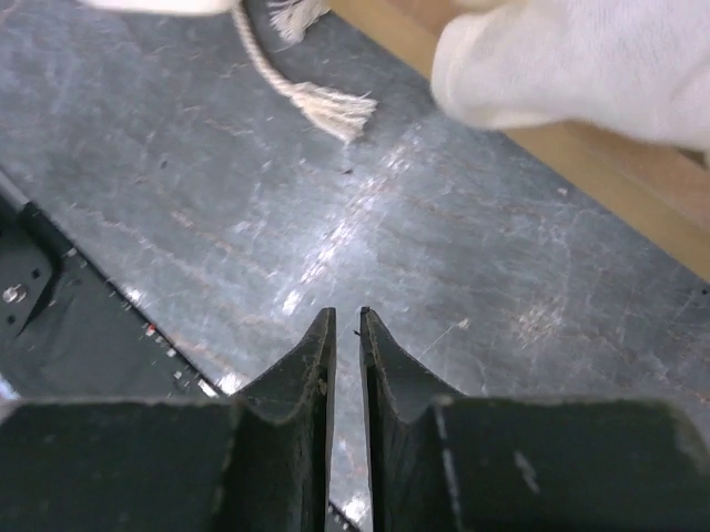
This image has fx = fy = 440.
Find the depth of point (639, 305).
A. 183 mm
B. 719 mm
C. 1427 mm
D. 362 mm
A. 183 mm
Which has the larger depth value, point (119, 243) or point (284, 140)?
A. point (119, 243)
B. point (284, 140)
A. point (119, 243)
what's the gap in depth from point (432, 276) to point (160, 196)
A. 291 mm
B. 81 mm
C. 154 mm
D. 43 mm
D. 43 mm
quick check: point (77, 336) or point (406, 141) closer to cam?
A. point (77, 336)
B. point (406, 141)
B. point (406, 141)
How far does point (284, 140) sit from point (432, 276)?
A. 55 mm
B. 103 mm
B. 103 mm
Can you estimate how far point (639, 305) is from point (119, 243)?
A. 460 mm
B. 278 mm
B. 278 mm
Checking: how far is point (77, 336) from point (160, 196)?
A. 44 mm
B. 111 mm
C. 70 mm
B. 111 mm
